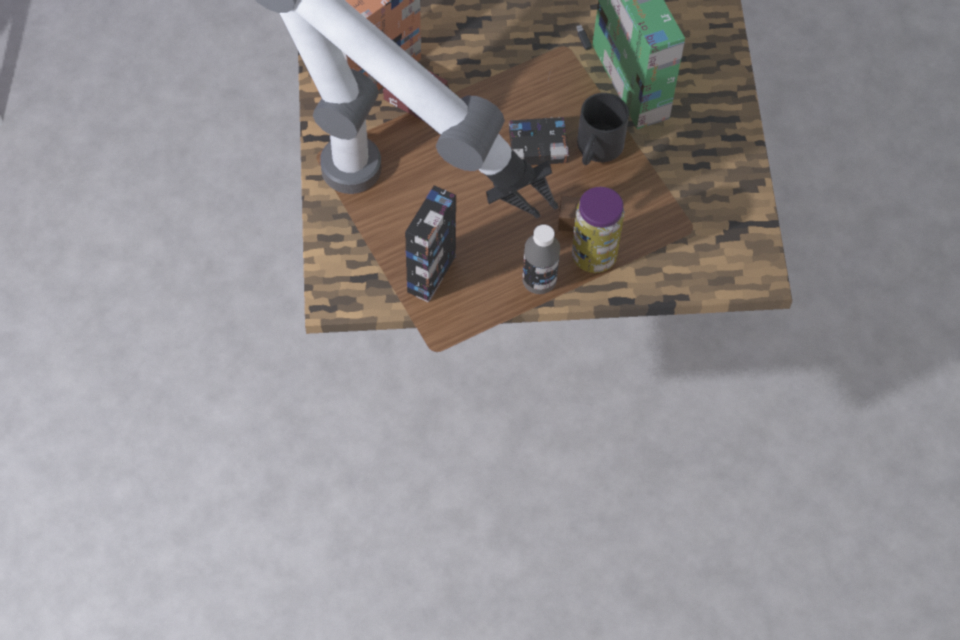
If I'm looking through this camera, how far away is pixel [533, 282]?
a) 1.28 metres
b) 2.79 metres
b
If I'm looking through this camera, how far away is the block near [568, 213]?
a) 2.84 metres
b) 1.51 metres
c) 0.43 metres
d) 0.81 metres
a
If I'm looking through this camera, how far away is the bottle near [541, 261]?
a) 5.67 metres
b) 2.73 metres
b
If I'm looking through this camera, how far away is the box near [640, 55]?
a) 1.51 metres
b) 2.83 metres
b
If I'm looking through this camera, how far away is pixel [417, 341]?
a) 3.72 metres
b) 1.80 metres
a
